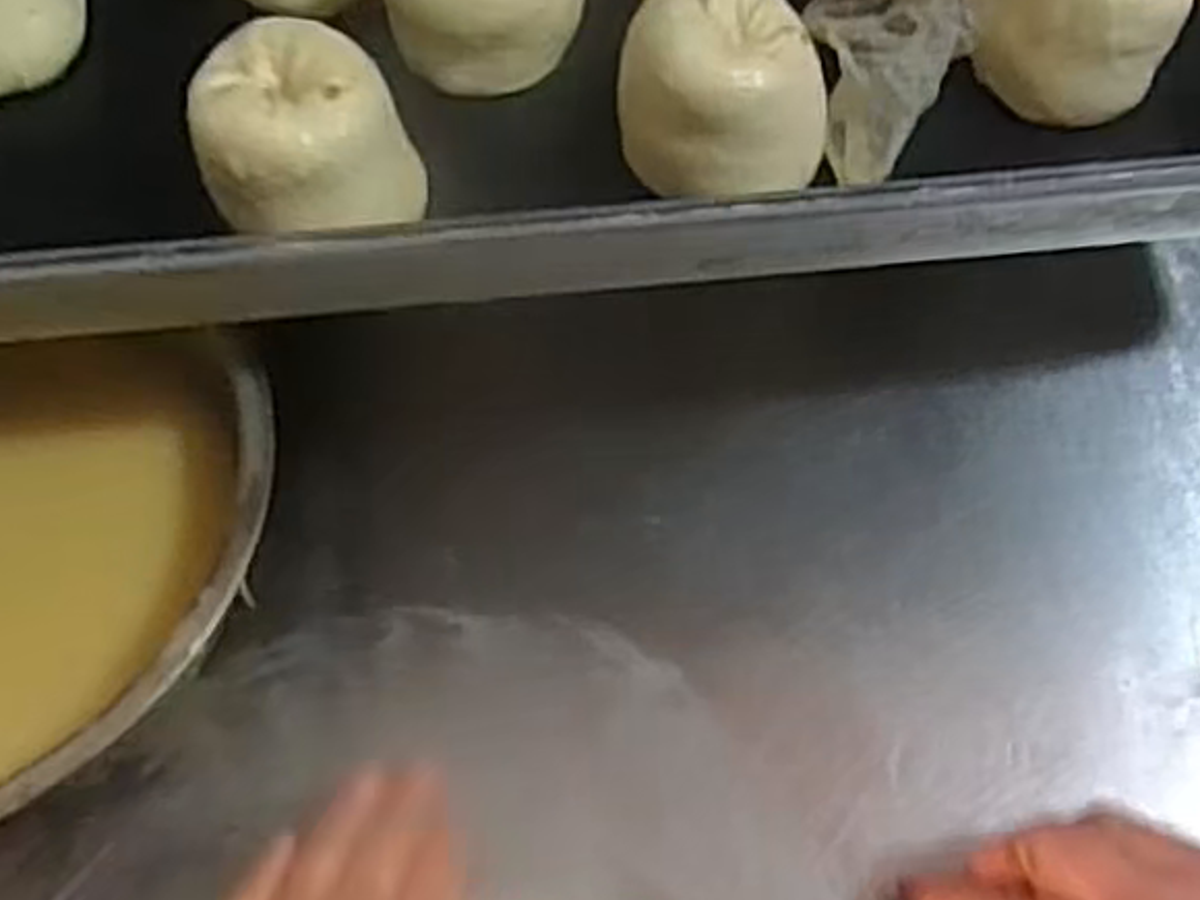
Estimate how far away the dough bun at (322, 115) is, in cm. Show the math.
Opposite edges: (191, 149), (416, 149)
True span ≈ 6.2 cm
Span in pixels = 416 − 191 = 225 px
Focal length ≈ 1320 px
Distance = focal length × true span / span in pixels = 1320 × 6.2 / 225 = 36.4 cm
